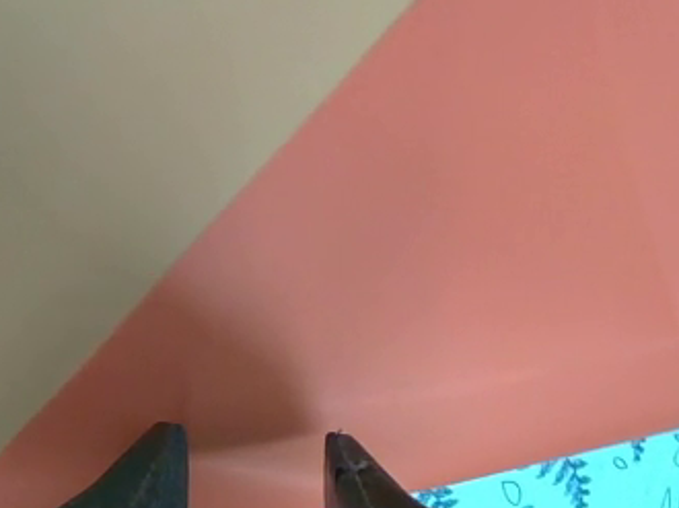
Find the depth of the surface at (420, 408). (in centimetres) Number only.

17.1

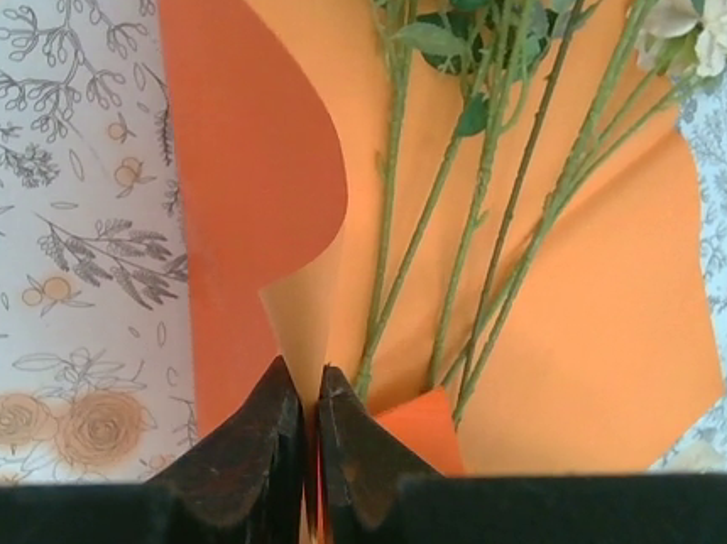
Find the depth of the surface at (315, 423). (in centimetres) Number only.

10.2

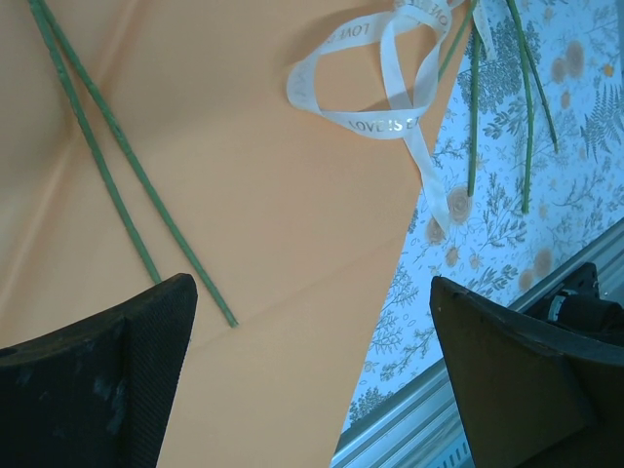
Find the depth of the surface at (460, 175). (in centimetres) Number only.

40.0

